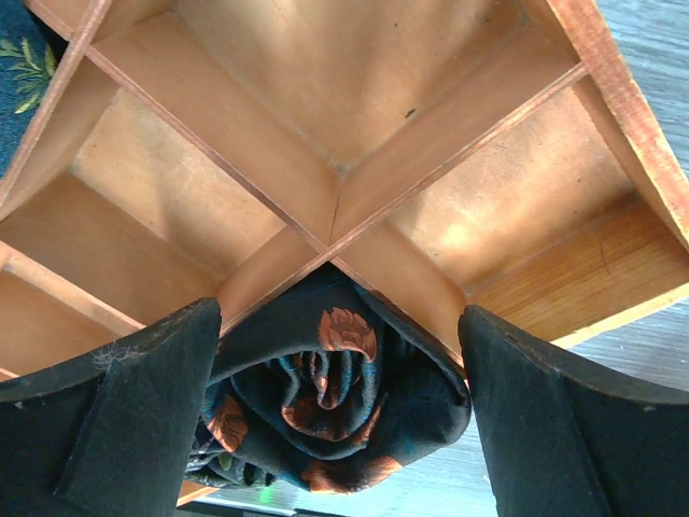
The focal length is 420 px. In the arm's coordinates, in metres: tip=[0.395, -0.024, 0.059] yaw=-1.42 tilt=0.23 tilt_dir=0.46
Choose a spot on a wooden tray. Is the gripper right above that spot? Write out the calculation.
Wooden tray: at (465, 151)
Where the gripper would land: (338, 308)
Gap right in the image ≈ 0.033 m
Gap up in the image ≈ 0.061 m
Image right, in the arm's axes = (cos(yaw), sin(yaw)) = (cos(-1.42), sin(-1.42)) = (0.150, -0.989)
Image up, in the arm's axes = (-sin(yaw), cos(yaw)) = (0.989, 0.150)
Move = gap right × image right + gap up × image up = 0.033 × (0.150, -0.989) + 0.061 × (0.989, 0.150) = (0.065, -0.023) m
New position = tip + move = (0.395, -0.024) + (0.065, -0.023) = (0.460, -0.047) m
Length of the move = √(0.065² + (-0.023)²) = 0.069 m
Lined up (within 0.02 m)? 0.069 ≥ 0.02, so no
